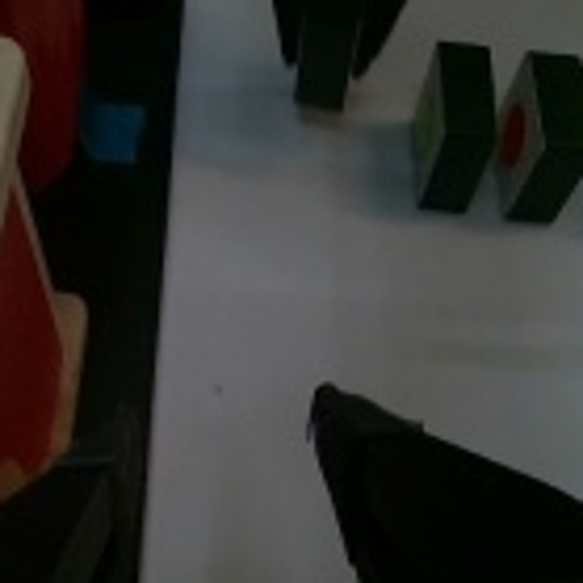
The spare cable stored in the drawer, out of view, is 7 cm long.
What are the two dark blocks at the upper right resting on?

They are resting on the pale, flat surface.

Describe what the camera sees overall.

A dim, blurry view looks down on a pale, flat surface with dark gripper parts reaching in at the bottom. Two dark upright blocks stand near the upper right, and another dark object is at the top. Along the left side there is a dark area with red and light wood-coloured objects and a small blue patch.

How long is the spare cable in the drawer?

The spare cable is 7 cm long.

Guess how far point (x=228, y=216) is from the lens. (Unit: cm) Number only.

25.8

I'm checking: point (x=39, y=392) further than 30cm from the camera? (Y/N)

N

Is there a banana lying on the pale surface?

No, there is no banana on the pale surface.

Can you estimate how far the point located at (x=476, y=329) is from point (x=39, y=392)? (Unit: cm) Number only.

15.8

